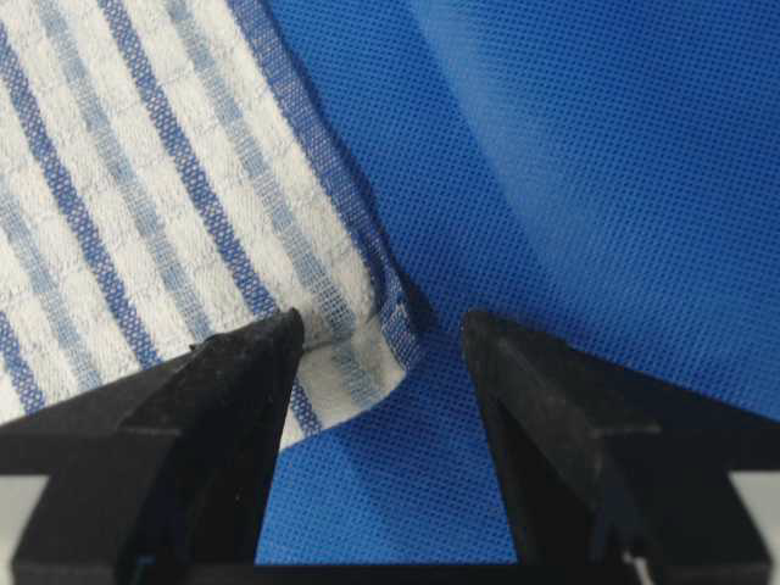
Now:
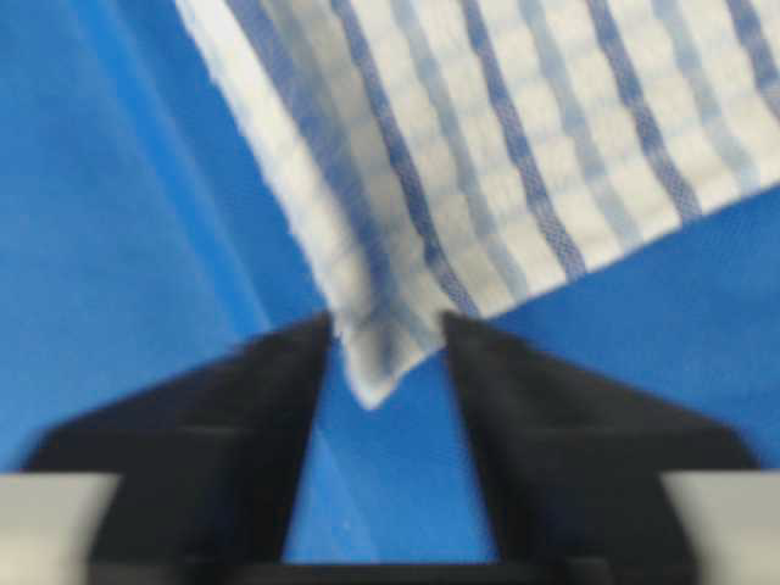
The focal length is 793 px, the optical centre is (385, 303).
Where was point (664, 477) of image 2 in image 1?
on the gripper
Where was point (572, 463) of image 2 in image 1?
on the gripper
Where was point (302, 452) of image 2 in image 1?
on the gripper
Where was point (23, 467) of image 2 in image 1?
on the gripper
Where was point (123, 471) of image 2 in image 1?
on the gripper
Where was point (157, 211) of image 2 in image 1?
out of view
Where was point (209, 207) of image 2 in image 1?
out of view
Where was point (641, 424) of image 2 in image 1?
on the gripper
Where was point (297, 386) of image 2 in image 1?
on the gripper
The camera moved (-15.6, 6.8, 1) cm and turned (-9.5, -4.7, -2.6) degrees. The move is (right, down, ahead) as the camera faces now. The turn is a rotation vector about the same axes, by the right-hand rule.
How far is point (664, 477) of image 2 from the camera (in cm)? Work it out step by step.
Same point in image 1: it moves with the camera, so can't triangulate
Estimated depth ≈ 7.9 cm
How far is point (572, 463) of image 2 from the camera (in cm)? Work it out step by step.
Same point in image 1: it moves with the camera, so can't triangulate
Estimated depth ≈ 8.2 cm
